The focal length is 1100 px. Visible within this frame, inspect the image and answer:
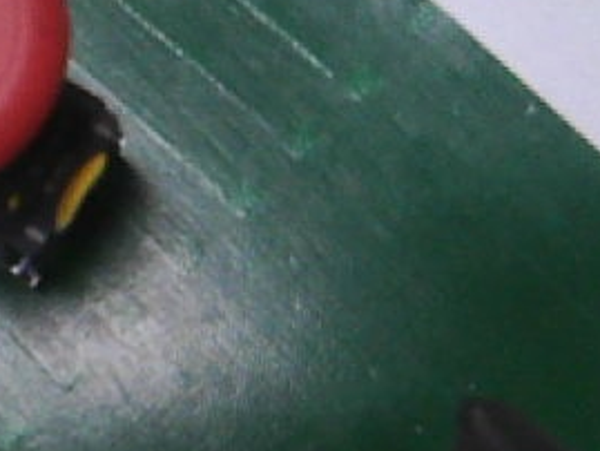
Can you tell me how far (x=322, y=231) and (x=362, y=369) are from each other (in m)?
0.025

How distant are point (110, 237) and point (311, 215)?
3.6 cm

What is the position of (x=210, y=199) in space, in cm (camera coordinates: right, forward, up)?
(-1.6, 19.5, 0.5)

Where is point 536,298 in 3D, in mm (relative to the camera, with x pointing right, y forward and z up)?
(40, 198, -12)

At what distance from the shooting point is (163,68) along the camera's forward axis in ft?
0.657

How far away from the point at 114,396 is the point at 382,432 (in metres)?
0.046

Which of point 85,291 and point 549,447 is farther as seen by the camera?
point 85,291

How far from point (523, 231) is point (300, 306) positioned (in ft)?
0.135

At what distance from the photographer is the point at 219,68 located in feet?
0.658

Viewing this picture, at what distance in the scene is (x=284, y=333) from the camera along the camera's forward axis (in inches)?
7.58

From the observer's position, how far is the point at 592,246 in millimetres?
200

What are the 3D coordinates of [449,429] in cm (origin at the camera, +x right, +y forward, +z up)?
(2.5, 19.2, -3.4)

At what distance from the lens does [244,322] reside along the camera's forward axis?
0.630 ft

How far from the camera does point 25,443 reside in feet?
0.605

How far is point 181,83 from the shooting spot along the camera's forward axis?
0.656 feet

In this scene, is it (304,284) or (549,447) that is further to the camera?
(304,284)

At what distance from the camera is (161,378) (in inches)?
7.44

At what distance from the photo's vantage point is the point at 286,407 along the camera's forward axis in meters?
0.190

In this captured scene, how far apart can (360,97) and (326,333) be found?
43 millimetres
